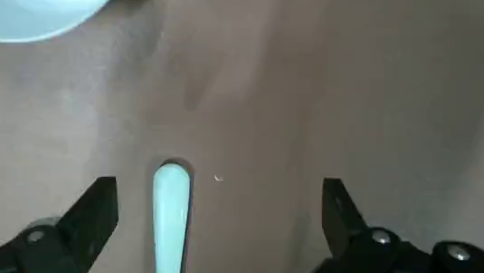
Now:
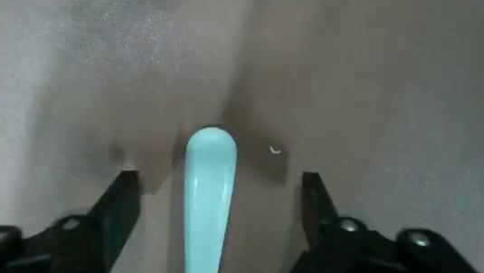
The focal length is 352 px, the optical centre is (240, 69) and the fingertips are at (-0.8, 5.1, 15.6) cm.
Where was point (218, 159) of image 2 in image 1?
[176, 188]
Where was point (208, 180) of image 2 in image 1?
[169, 203]
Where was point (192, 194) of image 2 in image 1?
[158, 214]
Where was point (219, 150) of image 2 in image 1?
[177, 181]
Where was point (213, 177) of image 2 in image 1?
[173, 201]
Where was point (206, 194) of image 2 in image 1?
[169, 211]
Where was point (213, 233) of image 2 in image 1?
[175, 247]
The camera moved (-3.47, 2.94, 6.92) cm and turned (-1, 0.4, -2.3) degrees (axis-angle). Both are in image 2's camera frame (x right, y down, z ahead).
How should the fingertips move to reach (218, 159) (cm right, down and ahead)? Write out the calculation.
Match in image 1: (176, 188)
Lens distortion: small
With the camera's turn undone = (176, 188) rotated by (1, -0.4, 2.3) degrees = (169, 179)
Parallax in x = 169 - 218 = -49 px
Pixels from centre = 169 - 240 = -71 px
Depth = (focal length × move right - pixels from centre × move ahead) / parallax = (352 × (-3.47) - (-71) × 6.92) / (-49) = (-1221.44 - (-491.32)) / (-49) = -730.12 / (-49) = 14.9 cm
Right of the camera = (x - centre x) × depth / focal length = (218 - 240) × 14.9 / 352 = -0.9 cm
Down from the camera = (y - centre y) × depth / focal length = (159 - 69) × 14.9 / 352 = 3.8 cm
From the fingertips = (right, down, depth) - fingertips = (-0.9, 3.8, 14.9) - (-0.8, 5.1, 15.6) = (-0.1, -1.3, -0.7) cm
Between the fingers? maybe
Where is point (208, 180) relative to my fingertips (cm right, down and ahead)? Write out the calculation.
Match in image 1: (169, 203)
Lens distortion: small
With the camera's turn undone = (169, 203) rotated by (1, -0.4, 2.3) degrees = (162, 193)
Parallax in x = 162 - 208 = -46 px
Pixels from centre = 162 - 240 = -78 px
Depth = (focal length × move right - pixels from centre × move ahead) / parallax = (352 × (-3.47) - (-78) × 6.92) / (-46) = (-1221.44 - (-539.76)) / (-46) = -681.68 / (-46) = 14.8 cm
Right of the camera = (x - centre x) × depth / focal length = (208 - 240) × 14.8 / 352 = -1.3 cm
Down from the camera = (y - centre y) × depth / focal length = (180 - 69) × 14.8 / 352 = 4.7 cm
From the fingertips = (right, down, depth) - fingertips = (-1.3, 4.7, 14.8) - (-0.8, 5.1, 15.6) = (-0.5, -0.4, -0.8) cm
Between the fingers? yes
